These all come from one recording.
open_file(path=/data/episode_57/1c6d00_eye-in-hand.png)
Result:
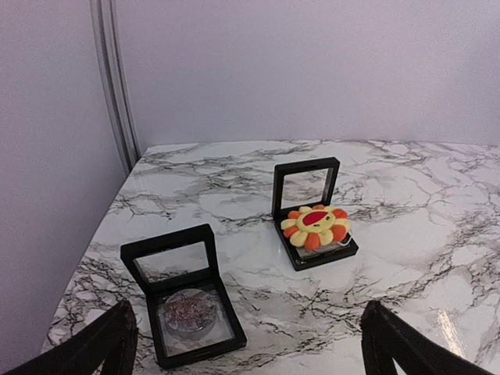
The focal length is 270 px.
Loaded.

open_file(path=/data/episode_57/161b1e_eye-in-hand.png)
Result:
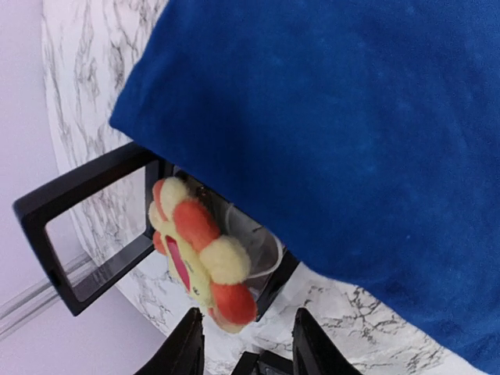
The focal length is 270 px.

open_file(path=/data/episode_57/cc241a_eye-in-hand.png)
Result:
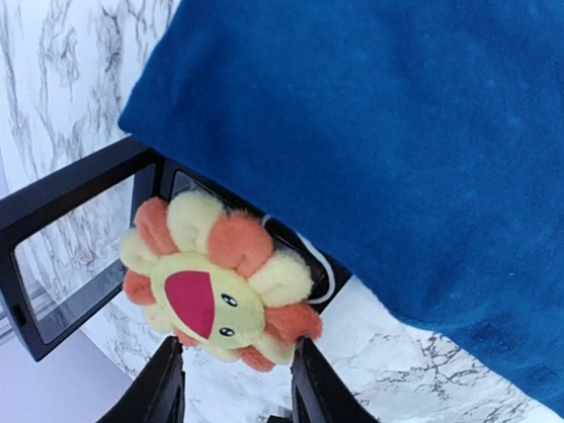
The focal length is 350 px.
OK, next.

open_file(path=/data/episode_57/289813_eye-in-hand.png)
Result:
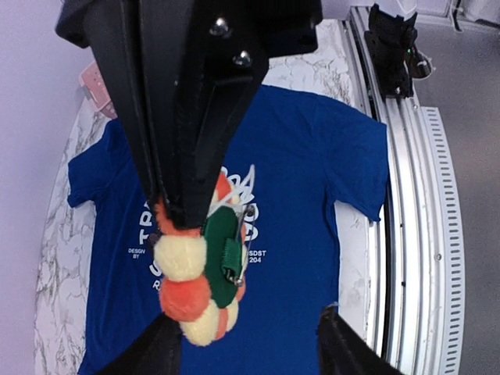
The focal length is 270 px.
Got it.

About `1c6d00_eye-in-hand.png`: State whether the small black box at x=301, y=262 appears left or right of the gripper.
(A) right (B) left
A
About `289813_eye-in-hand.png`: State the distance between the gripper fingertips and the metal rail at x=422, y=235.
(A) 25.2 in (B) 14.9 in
B
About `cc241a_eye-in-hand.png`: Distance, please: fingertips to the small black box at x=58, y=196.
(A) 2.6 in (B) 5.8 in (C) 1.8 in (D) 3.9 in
A
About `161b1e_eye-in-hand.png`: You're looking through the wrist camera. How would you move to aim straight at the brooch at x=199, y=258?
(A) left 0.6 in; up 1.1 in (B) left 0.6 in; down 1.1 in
A
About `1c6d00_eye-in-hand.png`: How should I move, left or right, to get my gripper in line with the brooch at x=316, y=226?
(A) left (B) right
B
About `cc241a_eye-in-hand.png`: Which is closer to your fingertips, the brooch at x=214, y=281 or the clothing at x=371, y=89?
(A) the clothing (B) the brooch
B
